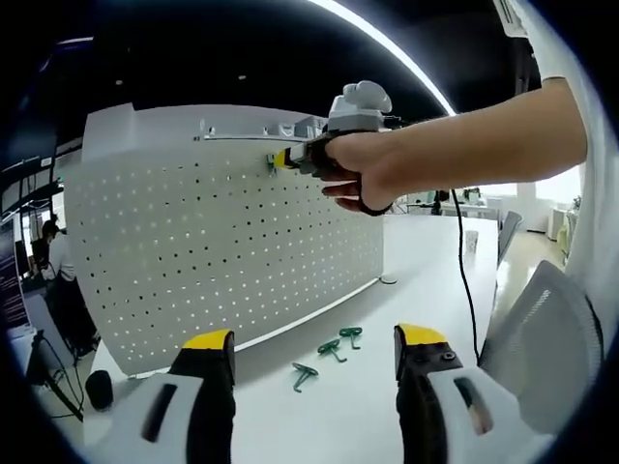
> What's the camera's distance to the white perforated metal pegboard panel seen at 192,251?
0.27 metres
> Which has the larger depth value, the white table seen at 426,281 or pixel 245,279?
The white table seen at 426,281
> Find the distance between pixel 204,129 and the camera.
1.82 metres
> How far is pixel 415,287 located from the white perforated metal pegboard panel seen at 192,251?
0.54 metres
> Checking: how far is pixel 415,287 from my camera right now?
0.51 metres
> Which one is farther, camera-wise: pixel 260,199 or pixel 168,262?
Pixel 260,199
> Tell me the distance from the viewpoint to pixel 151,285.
0.23 metres
